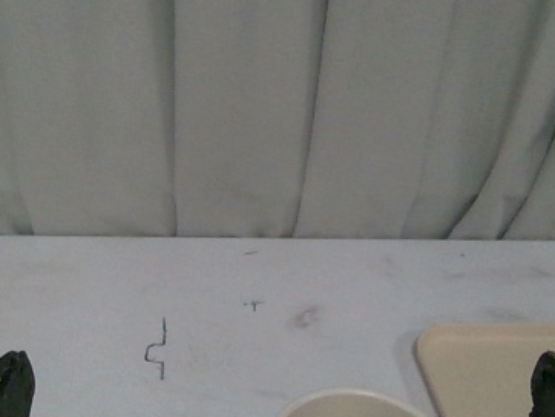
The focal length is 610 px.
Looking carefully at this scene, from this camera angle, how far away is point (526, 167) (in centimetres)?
59.2

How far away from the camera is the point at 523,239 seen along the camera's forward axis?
0.662 metres

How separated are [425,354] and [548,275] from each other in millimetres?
192

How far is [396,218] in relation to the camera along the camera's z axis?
618 mm

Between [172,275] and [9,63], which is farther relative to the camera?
[172,275]

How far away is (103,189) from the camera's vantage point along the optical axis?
565 mm

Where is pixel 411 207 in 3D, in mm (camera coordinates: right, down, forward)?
(130, 0, 614)

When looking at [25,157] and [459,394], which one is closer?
[459,394]

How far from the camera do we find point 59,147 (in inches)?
20.80

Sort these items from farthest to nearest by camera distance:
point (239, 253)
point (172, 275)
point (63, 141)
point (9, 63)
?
point (239, 253)
point (172, 275)
point (63, 141)
point (9, 63)

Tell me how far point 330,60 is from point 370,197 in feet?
0.492

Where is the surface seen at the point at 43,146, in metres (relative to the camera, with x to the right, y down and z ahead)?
(-0.207, -0.055, 0.525)

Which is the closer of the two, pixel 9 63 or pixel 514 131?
pixel 9 63

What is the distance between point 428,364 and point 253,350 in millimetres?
134

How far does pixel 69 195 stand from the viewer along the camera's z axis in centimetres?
56.6

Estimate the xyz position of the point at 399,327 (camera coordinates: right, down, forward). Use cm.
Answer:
(10.0, 9.9, 51.9)

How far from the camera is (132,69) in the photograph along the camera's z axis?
497 millimetres

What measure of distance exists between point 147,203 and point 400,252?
0.255 metres

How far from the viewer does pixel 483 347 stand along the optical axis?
50.4 cm

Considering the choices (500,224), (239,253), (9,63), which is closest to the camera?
(9,63)

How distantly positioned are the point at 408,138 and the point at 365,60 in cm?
8.8

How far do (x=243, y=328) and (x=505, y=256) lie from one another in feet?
0.948

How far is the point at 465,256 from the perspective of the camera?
2.051 feet
